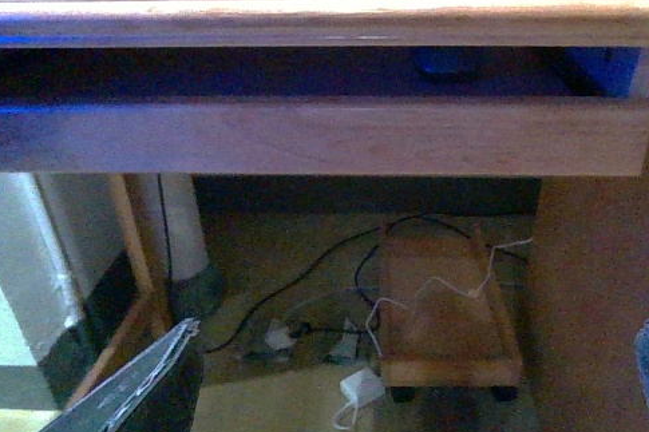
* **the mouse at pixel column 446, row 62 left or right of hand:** right
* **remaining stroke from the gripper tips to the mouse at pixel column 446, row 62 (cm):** 26
